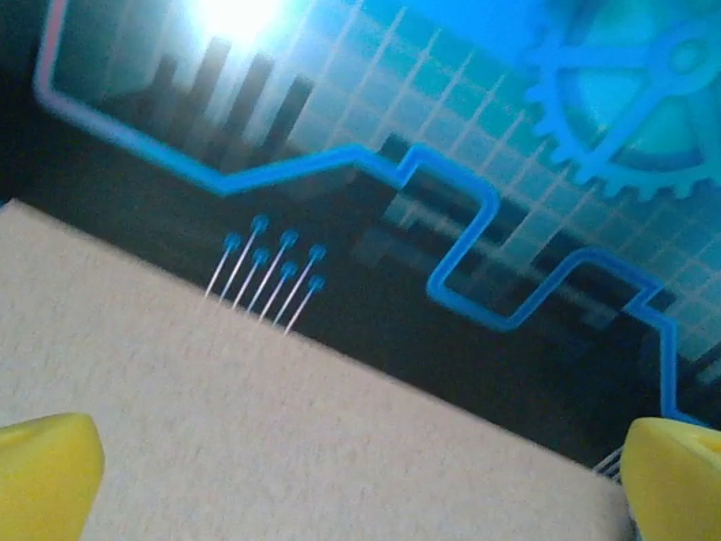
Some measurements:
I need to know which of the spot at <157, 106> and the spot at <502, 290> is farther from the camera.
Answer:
the spot at <502, 290>
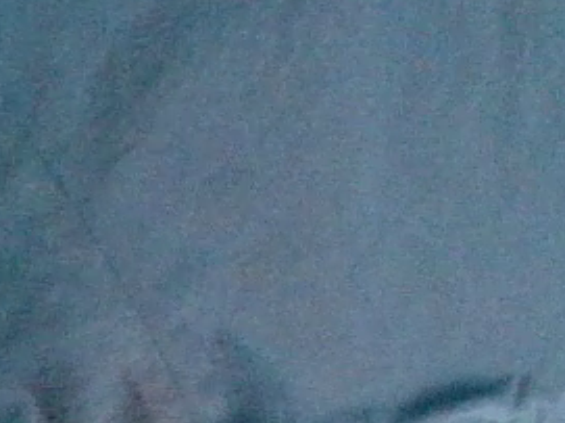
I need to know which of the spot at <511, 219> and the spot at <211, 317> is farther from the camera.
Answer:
the spot at <511, 219>
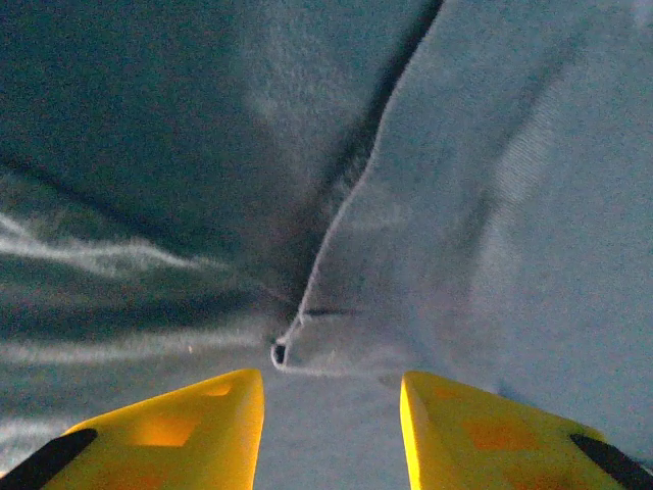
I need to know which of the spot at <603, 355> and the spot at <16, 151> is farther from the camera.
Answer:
the spot at <603, 355>
